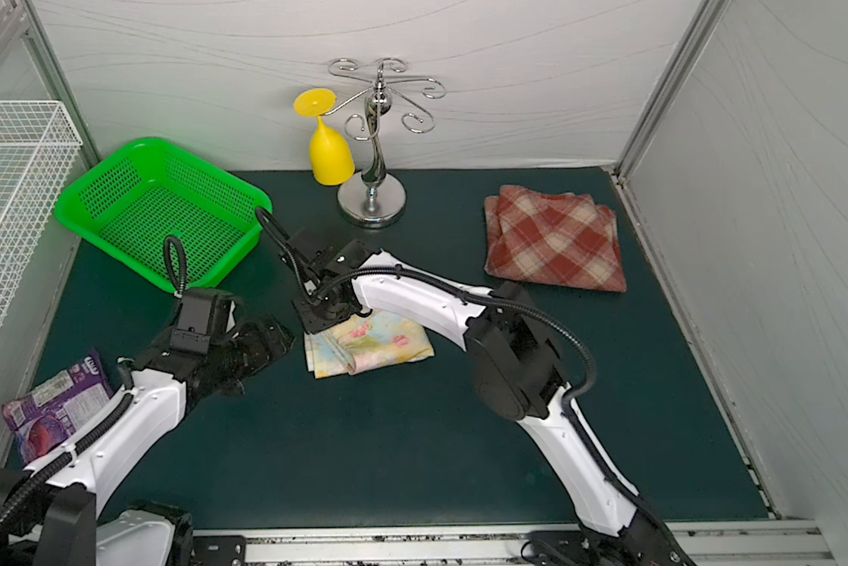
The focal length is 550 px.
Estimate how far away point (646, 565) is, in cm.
65.0
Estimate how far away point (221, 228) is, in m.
1.135
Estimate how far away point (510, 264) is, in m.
1.044
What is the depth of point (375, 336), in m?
0.947
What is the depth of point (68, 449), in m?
0.482
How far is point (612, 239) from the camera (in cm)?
109.4
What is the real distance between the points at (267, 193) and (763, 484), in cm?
95.8
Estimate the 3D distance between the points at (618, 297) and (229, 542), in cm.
78.7
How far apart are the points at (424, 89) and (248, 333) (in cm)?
51.4
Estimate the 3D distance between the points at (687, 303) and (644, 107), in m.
0.408
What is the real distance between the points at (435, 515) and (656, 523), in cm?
28.1
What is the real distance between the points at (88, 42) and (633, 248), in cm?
112.4
